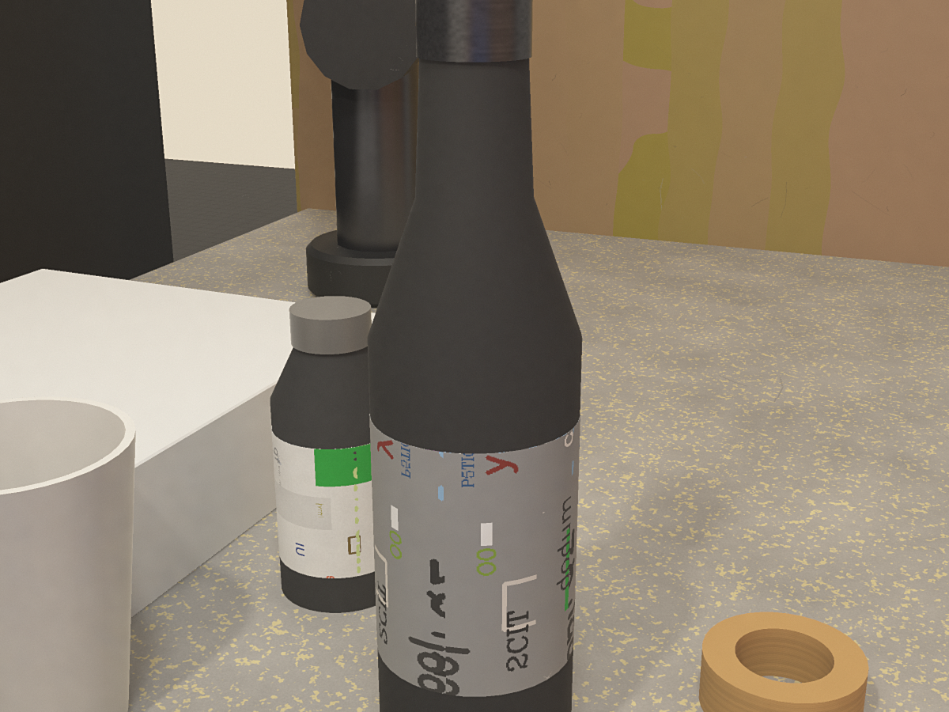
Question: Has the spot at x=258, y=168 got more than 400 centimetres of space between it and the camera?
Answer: yes

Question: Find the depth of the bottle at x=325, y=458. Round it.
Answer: 44 centimetres

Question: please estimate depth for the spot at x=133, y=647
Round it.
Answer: 44 centimetres

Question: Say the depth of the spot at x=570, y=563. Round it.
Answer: 35 centimetres

